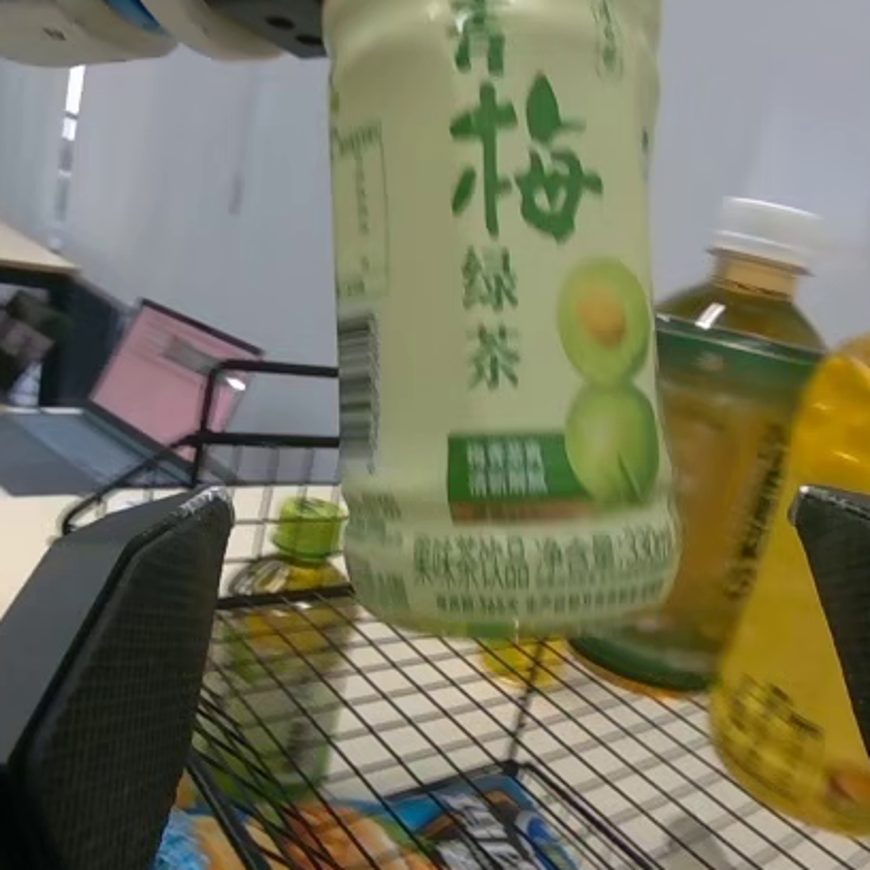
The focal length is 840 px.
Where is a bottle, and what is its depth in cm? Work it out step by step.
Position in the image: (504, 459)
Opposite edges: (337, 285), (648, 274)
Apparent size = sqrt((648 - 337)**2 + (285 - 274)**2) = 311 px
True size ~ 5.0 cm
Distance from the camera = focal length * true size / apparent size = 840 * 5.0 / 311 = 13.5 cm
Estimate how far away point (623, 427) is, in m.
0.129
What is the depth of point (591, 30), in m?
0.125
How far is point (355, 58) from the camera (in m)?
0.132
